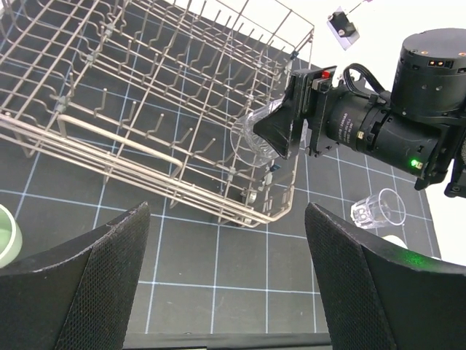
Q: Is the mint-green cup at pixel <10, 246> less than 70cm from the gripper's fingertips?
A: yes
